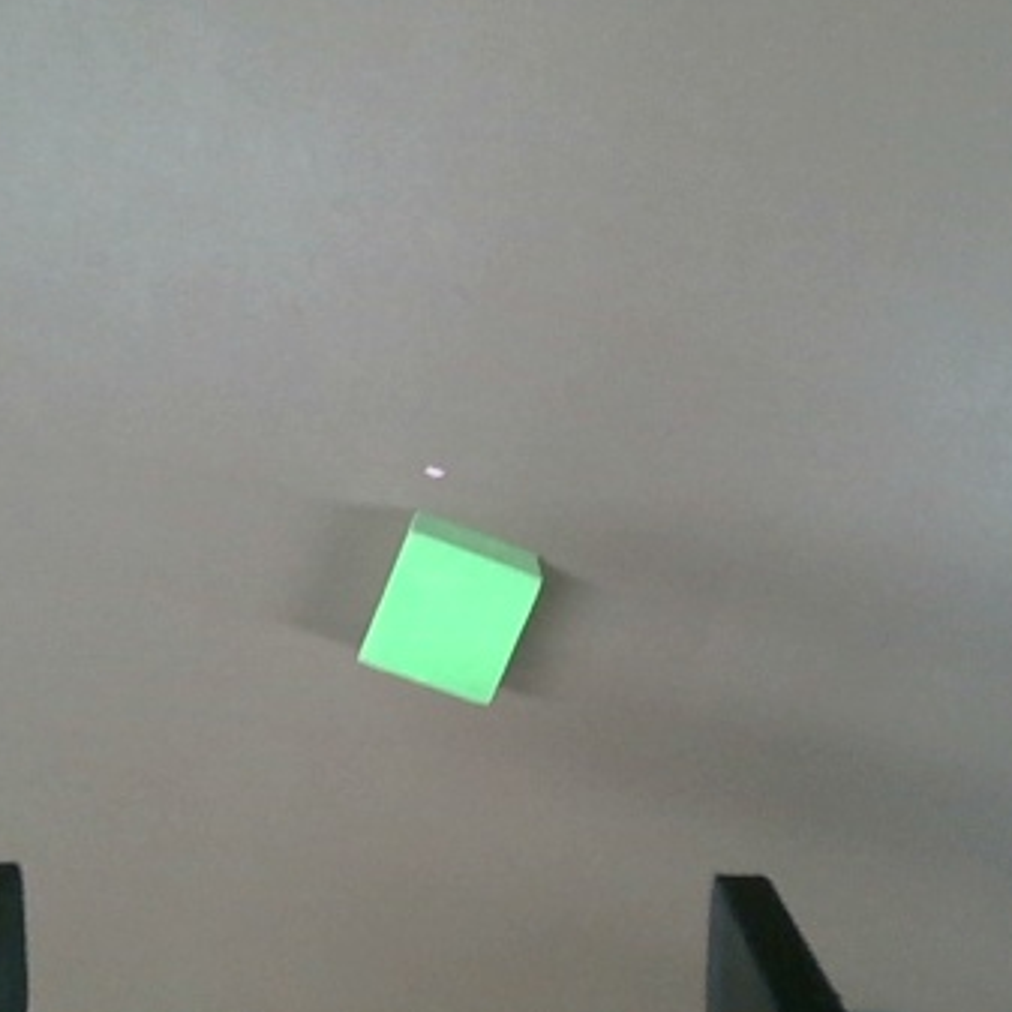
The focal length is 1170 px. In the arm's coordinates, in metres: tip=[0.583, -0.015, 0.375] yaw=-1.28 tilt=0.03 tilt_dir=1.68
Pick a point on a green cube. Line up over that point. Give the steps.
Green cube: at (463, 587)
Where the gripper would land: (443, 577)
Offset right in the picture ≈ 0.009 m
Offset up in the picture ≈ -0.005 m
Picture right, in the arm's axes = (cos(yaw), sin(yaw)) = (cos(-1.28), sin(-1.28)) = (0.287, -0.958)
Picture up, in the arm's axes = (-sin(yaw), cos(yaw)) = (0.958, 0.287)
Move = offset right × picture right + offset up × picture up = 0.009 × (0.287, -0.958) + (-0.005) × (0.958, 0.287) = (-0.002, -0.010) m
Target = tip + move = (0.583, -0.015) + (-0.002, -0.010) = (0.581, -0.025) m
Length of the move = √((-0.002)² + (-0.010)²) = 0.010 m
Lined up before moving (within 0.02 m)? 0.010 < 0.02, so yes
